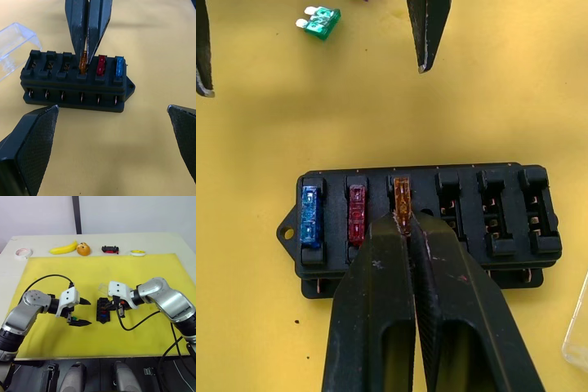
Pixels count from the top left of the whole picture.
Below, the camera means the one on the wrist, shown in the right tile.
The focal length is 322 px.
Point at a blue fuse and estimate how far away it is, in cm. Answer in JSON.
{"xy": [311, 215], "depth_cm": 10.8}
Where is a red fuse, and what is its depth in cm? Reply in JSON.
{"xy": [356, 215], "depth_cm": 11.0}
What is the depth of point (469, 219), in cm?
11.3
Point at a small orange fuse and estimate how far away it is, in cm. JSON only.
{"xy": [399, 196], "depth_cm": 10.9}
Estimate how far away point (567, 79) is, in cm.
15.5
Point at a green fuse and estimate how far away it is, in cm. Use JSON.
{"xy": [319, 20], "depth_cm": 15.8}
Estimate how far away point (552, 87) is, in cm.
15.4
